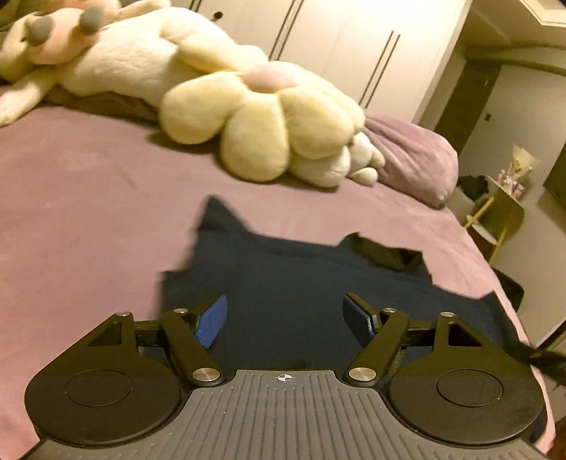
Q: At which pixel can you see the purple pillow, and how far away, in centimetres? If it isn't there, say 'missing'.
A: (413, 156), 80 cm
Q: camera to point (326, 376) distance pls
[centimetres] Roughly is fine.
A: 6 cm, roughly.
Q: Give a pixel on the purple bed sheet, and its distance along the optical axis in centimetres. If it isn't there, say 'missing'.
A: (88, 198), 32 cm
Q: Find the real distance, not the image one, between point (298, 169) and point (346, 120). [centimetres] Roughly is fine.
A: The distance is about 16 cm.
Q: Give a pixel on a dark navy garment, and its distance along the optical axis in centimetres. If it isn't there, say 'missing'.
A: (300, 272), 30 cm
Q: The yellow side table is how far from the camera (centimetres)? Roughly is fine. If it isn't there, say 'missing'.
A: 179 cm or so.
